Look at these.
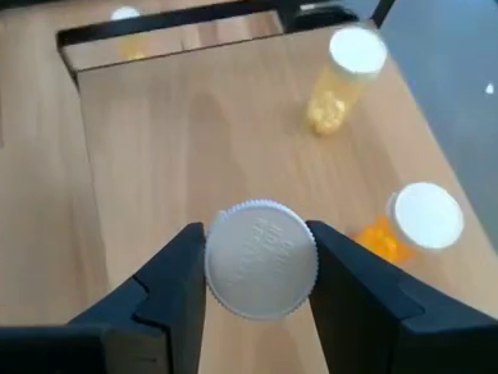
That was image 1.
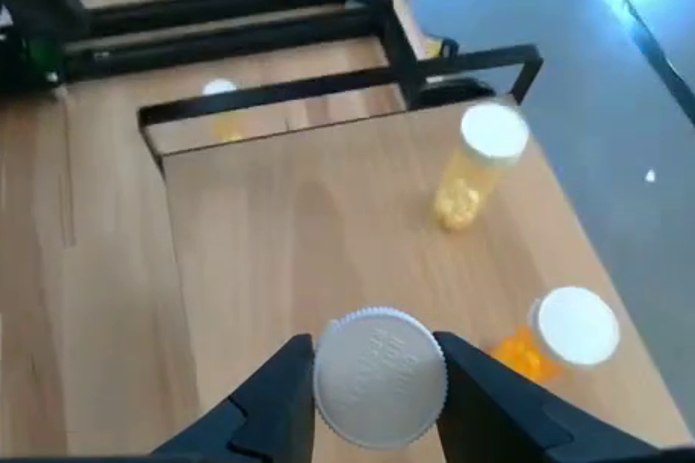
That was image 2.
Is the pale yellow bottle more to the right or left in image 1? right
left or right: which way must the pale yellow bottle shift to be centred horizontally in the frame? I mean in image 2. left
